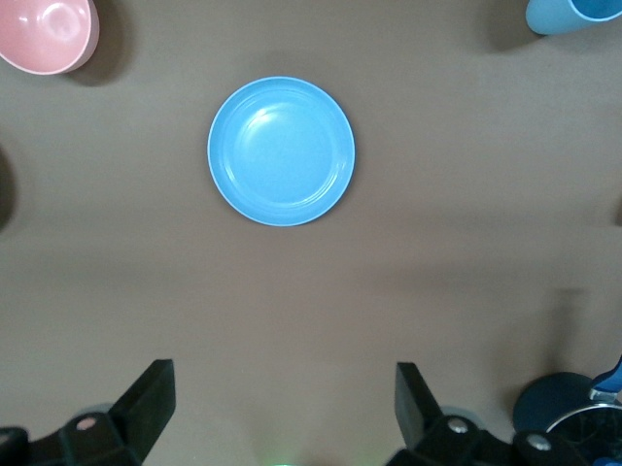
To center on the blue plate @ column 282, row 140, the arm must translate left.
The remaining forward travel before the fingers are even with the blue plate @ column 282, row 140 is 37.4 centimetres.
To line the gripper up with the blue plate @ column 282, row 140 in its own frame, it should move 2.9 centimetres to the left and 14.7 centimetres up.
